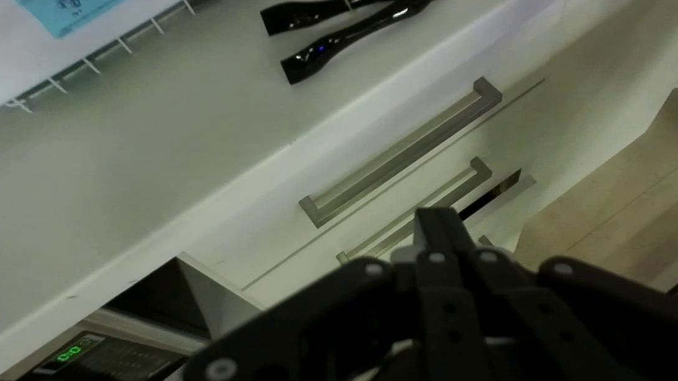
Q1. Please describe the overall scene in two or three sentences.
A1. The tilted view shows a pale countertop above white drawers with grey bar handles, with a wood-toned floor at the right. A glossy black object with two arms and part of a white wire rack rest on the counter, and an appliance with a green lit display sits in the lower left. Dark mechanical parts of the gripper fill the bottom of the view.

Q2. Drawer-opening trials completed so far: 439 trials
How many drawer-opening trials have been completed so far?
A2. A total of 439 trials have been completed so far.

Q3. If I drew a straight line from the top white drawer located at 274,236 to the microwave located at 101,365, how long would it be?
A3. Around 28.5 cm

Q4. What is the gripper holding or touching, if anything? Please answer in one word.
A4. Nothing

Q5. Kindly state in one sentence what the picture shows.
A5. The picture shows a tilted view of a light-coloured counter with white drawers beneath it, seen from behind a black gripper.

